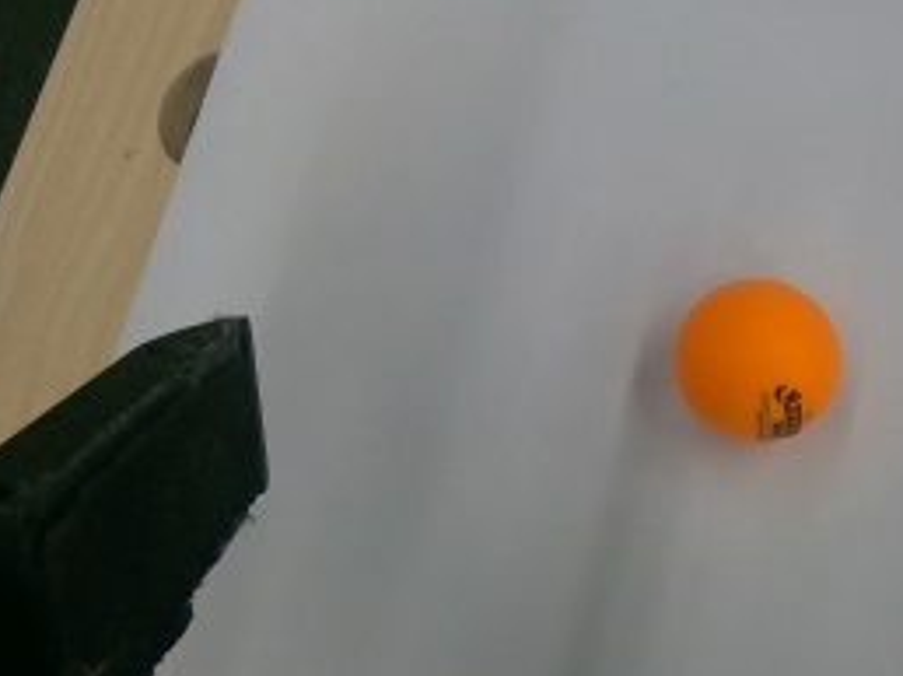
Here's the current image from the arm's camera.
> Which of the orange ball and the wooden strip is at the greater distance from the camera?
a: the orange ball
b: the wooden strip
b: the wooden strip
> Tell me if the orange ball is wider than 1.8 centimetres.
a: Yes
b: No
a: Yes
